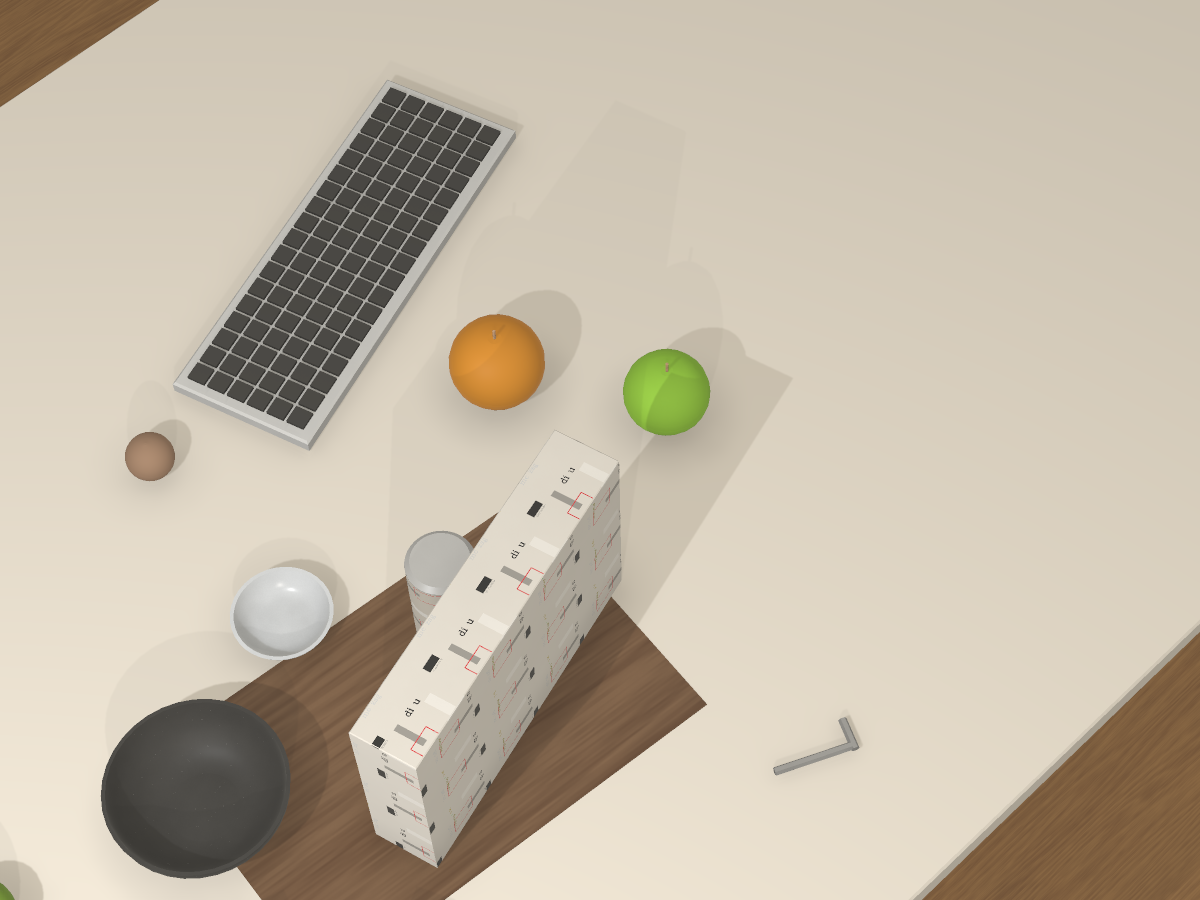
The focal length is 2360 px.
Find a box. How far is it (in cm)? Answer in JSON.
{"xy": [491, 649], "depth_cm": 162.5}
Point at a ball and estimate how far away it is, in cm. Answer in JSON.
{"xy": [149, 456], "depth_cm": 188.5}
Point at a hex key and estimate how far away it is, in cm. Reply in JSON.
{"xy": [823, 754], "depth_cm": 177.9}
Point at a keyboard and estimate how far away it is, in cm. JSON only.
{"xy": [345, 265], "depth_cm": 199.9}
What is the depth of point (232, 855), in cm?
173.9
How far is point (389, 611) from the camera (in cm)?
185.2
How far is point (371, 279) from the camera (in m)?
1.992
